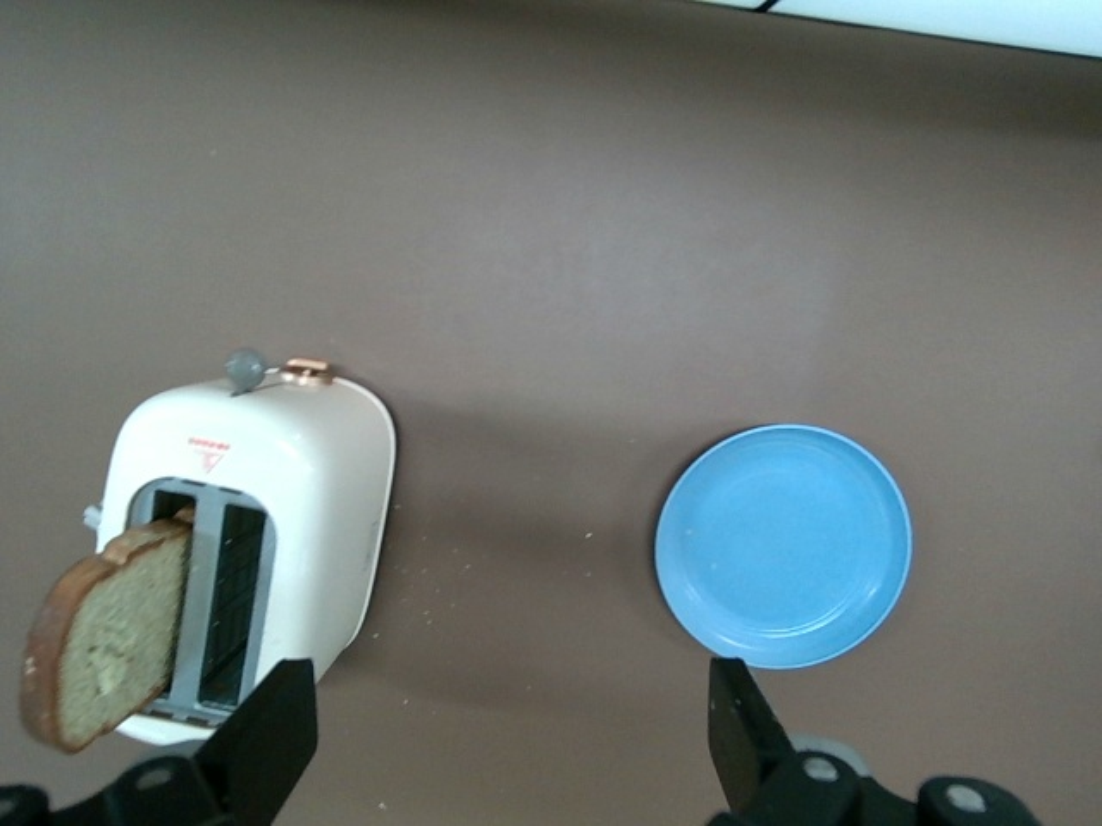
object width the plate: 197 mm
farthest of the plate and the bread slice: The plate
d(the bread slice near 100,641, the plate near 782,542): 460 mm
